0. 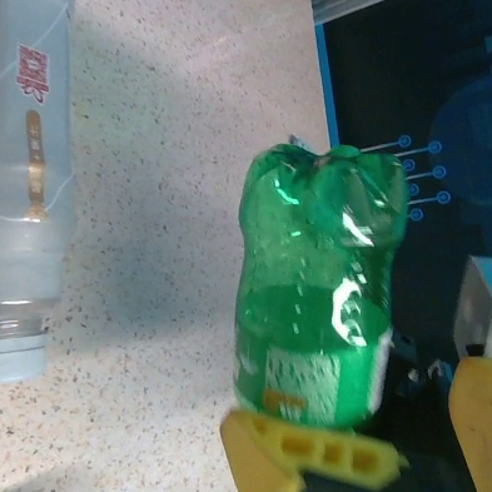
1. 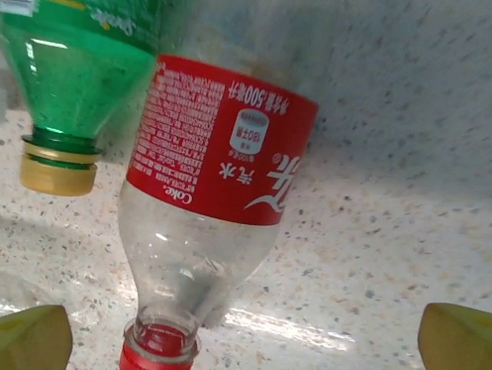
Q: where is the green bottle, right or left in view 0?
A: Right.
